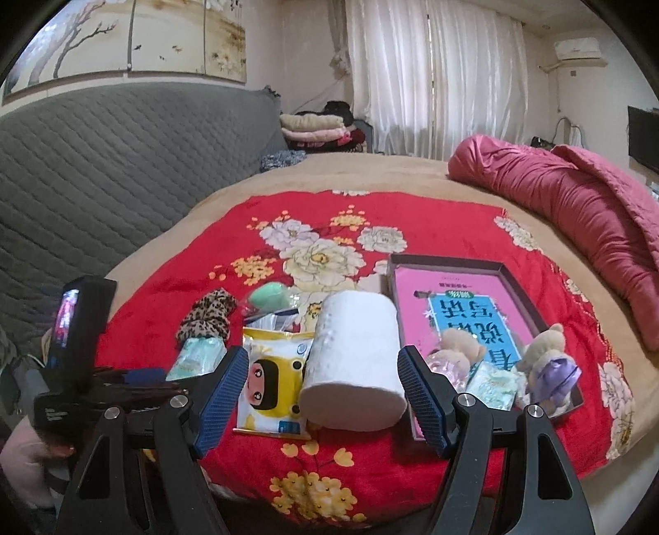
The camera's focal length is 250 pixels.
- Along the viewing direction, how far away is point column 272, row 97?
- Roughly 1563 millimeters
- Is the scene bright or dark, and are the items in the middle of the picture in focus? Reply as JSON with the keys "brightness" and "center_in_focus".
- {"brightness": "bright", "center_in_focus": true}
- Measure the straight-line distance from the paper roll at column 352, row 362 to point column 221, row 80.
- Roughly 1864 millimeters
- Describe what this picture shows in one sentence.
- Two black gripper jaws with blue pads reach toward a bed with a red floral cover, where a white roll, a yellow-and-white packet, small plush toys and a shallow box with a pink inside are laid out.
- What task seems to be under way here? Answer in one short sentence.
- A gripper seems to be about to pick up or sort small items laid out on a bed.
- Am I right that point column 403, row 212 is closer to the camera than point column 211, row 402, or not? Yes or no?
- No
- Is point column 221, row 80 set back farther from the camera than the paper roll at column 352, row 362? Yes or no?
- Yes
